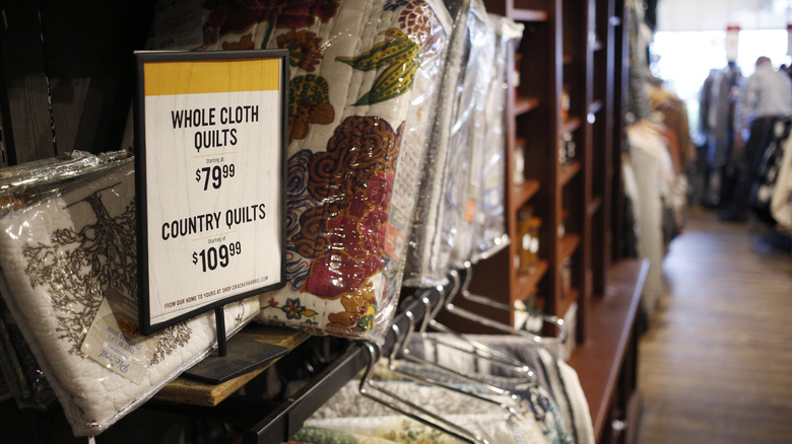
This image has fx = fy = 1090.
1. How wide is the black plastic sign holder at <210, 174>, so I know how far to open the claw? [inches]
About 6.3 inches across.
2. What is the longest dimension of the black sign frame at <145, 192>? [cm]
29.0 centimetres end to end.
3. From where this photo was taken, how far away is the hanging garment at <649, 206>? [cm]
373.7 centimetres.
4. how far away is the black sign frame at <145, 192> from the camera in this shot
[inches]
About 45.5 inches from the camera.
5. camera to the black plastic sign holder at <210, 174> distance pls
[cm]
120.1 centimetres, roughly.
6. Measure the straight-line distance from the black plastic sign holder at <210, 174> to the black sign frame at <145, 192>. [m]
Straight line: 0.079 metres.
